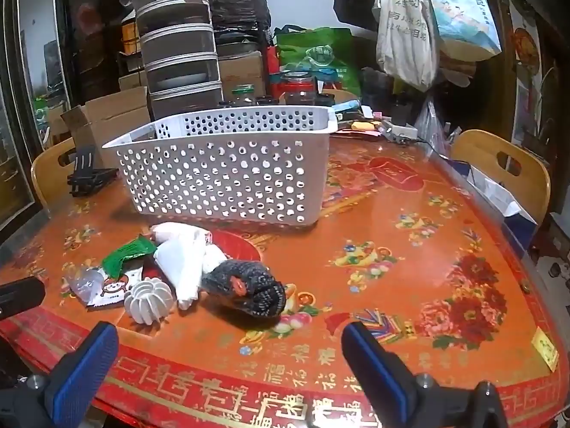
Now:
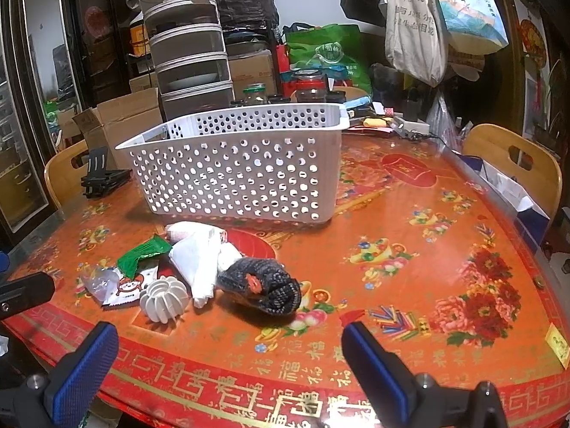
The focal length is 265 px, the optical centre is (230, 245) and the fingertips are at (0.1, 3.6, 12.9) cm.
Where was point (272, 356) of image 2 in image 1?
[257, 358]
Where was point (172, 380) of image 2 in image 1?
[157, 382]
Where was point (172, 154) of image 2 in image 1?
[159, 154]
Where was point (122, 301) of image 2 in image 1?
[107, 302]
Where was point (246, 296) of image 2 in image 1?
[231, 299]
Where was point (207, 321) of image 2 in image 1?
[192, 322]
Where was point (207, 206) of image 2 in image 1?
[193, 207]
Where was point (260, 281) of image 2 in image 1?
[245, 283]
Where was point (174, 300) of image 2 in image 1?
[158, 301]
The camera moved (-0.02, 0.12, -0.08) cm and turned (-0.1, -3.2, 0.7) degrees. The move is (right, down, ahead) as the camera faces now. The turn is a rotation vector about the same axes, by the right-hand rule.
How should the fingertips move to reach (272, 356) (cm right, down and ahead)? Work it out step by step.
Same point in image 1: (257, 358)
Lens distortion: small
With the camera's turn undone = (257, 358) rotated by (0.1, 3.2, -0.7) degrees = (273, 358)
Disparity in y = 358 - 356 = 2 px, too small to triangulate
Depth ~ 19.1 cm
Right of the camera ~ 3.3 cm
Down from the camera ~ 8.6 cm
Offset = (right, down, depth) - fingertips = (3.3, 8.6, 19.1) - (0.1, 3.6, 12.9) = (3.2, 5.0, 6.2) cm
Between the fingers? no
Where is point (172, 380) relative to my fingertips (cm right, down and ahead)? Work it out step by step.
Same point in image 1: (157, 382)
Lens distortion: too large to triangulate
Depth ~ 18.6 cm
Right of the camera ~ -4.6 cm
Down from the camera ~ 10.6 cm
Offset = (right, down, depth) - fingertips = (-4.6, 10.6, 18.6) - (0.1, 3.6, 12.9) = (-4.7, 7.0, 5.7) cm
Between the fingers? no
